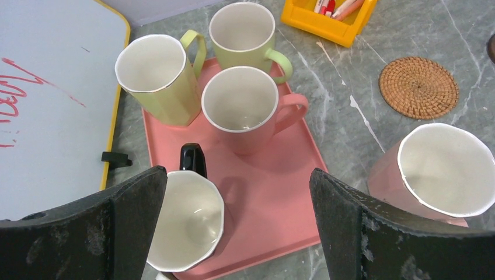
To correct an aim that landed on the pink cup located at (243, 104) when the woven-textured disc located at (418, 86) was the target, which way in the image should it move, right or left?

right

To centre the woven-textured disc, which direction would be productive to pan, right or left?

right

